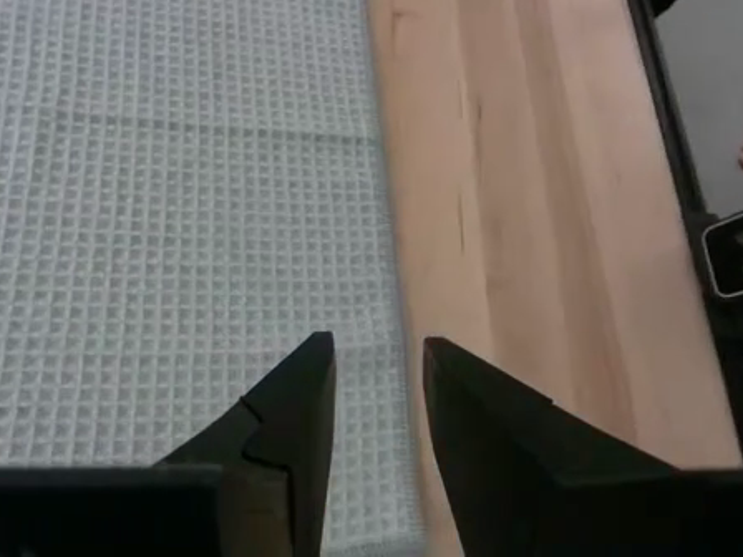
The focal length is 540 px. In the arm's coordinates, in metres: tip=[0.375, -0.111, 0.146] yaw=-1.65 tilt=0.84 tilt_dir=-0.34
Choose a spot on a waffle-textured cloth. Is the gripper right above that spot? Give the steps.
Waffle-textured cloth: at (92, 219)
Spot straight below the gripper: (269, 443)
Gap right in the image: about -0.084 m
Gap up in the image: about 0.091 m
Image right, in the arm's axes = (cos(yaw), sin(yaw)) = (cos(-1.65), sin(-1.65)) = (-0.079, -0.997)
Image up, in the arm's axes = (-sin(yaw), cos(yaw)) = (0.997, -0.079)
Move = gap right * image right + gap up * image up = -0.084 * (-0.079, -0.997) + 0.091 * (0.997, -0.079) = (0.097, 0.077) m
Goal = tip + move = (0.375, -0.111) + (0.097, 0.077) = (0.472, -0.034) m
Distance to move = sqrt(0.097^2 + 0.077^2) = 0.124 m
Lined up (within 0.02 m)? 0.124 >= 0.02, so no
